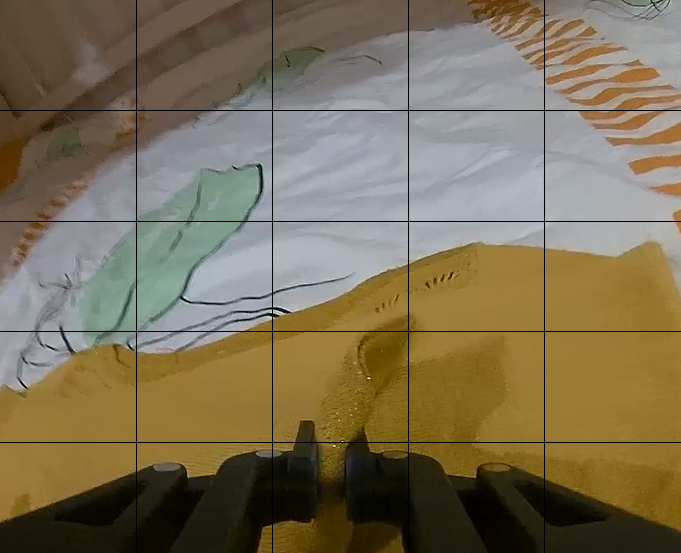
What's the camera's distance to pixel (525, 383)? ~14.2 cm.
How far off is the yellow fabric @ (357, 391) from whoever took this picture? ~13.4 cm.
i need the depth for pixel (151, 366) ~25.4 cm.
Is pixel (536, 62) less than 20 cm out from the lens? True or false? False.
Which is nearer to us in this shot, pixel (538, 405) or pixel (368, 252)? Pixel (538, 405).
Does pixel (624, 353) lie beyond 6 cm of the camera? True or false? True.
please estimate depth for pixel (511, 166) ~25.9 cm.
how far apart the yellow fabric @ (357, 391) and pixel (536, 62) ~39.9 cm.
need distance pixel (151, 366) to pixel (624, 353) ~23.9 cm.
